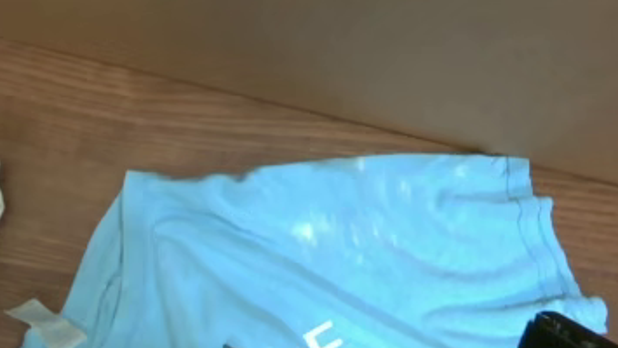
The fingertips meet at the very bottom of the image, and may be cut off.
The gripper is lined up with the white tag @ column 58, row 333 once it moves 13 centimeters left and 21 centimeters down.
Straight-line range from the fingertips to the blue fabric @ column 307, row 296: 32 centimeters.
The gripper's remaining advance to be level with the white tag @ column 58, row 333 is 21 centimeters.
